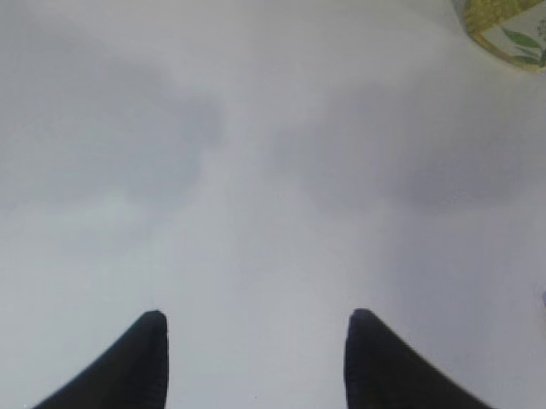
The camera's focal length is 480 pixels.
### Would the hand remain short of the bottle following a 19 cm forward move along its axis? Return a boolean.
False

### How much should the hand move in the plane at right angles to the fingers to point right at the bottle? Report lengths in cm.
11.6 to the right, 7.4 up

